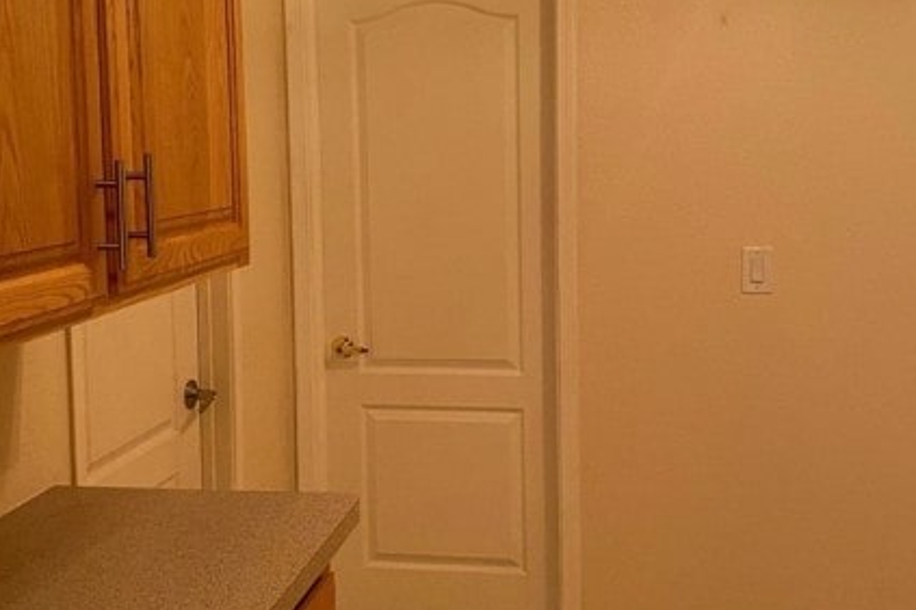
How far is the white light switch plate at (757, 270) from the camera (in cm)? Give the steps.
Edge pixels: (757, 246), (757, 295)
Real size ≈ 13.8 cm
Apparent size = 295 - 246 = 49 px
Focal length ≈ 1120 px
Depth = focal length × real size / apparent size = 1120 × 13.8 / 49 = 315.4 cm
